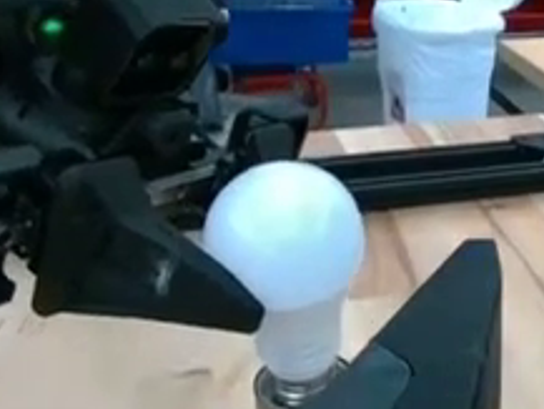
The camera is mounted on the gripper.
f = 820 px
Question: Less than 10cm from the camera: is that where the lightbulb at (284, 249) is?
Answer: no

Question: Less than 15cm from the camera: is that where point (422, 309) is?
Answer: yes

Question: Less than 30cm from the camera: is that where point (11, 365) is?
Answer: no

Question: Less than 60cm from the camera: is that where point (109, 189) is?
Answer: yes

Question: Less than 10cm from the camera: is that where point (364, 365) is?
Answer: yes

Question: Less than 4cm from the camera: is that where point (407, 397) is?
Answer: no

